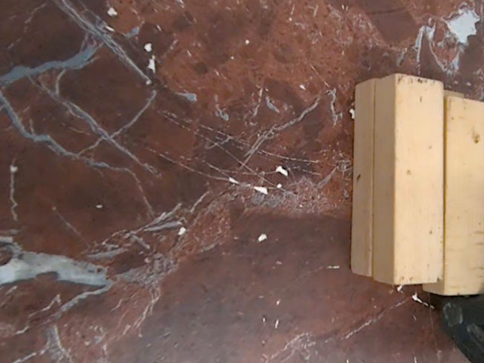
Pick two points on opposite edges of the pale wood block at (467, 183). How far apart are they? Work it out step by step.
Real size: about 7.5 cm
Opposite edges: (455, 295), (476, 101)
Size in the image = sqrt((476 - 455)^2 + (295 - 101)^2) = 195 px
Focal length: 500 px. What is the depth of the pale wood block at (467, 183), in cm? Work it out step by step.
Depth = focal length * real size / size in the image = 500 * 7.5 / 195 = 19.2 cm
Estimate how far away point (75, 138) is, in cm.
16.5
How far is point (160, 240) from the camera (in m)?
0.176
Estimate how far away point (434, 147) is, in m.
0.199
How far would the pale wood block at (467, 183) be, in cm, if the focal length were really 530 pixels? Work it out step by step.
Depth = focal length * real size / size in the image = 530 * 7.5 / 195 = 20.4 cm
